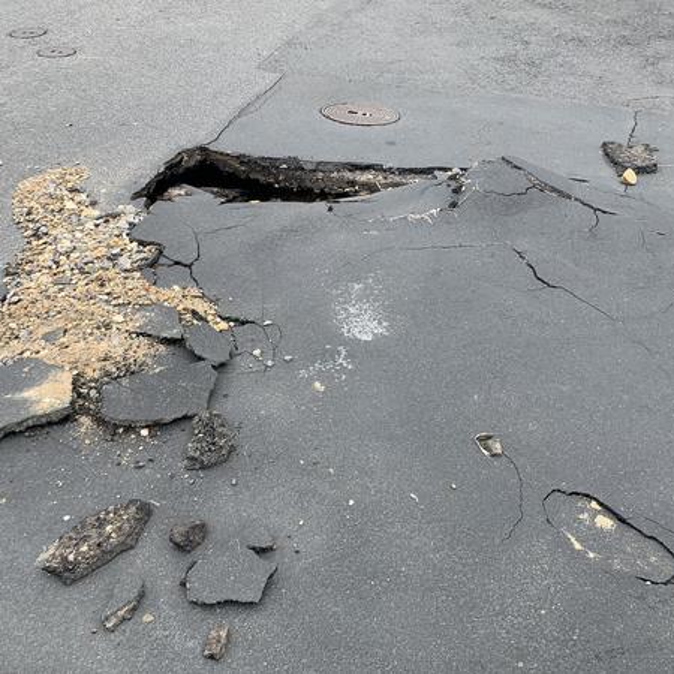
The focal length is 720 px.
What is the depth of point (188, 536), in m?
3.143
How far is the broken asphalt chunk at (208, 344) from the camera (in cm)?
415.6
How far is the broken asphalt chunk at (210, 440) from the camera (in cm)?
356.2
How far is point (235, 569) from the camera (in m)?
3.002
